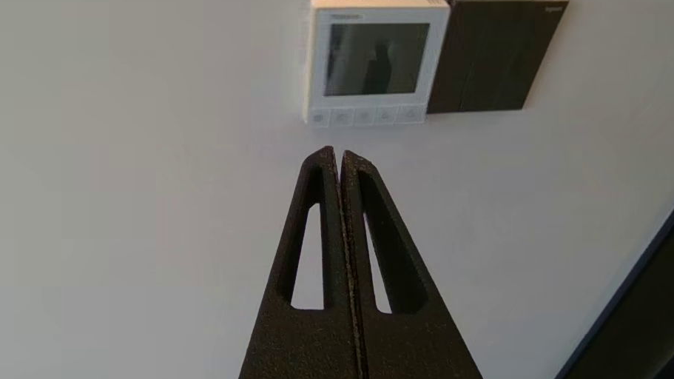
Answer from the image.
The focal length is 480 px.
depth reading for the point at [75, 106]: 28.9 cm
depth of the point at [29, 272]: 35.4 cm
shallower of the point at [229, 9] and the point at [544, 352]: the point at [229, 9]
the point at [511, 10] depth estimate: 31.6 cm
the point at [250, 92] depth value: 31.8 cm
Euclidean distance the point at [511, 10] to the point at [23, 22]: 29.4 cm
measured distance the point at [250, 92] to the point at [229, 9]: 5.7 cm
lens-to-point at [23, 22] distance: 25.1 cm
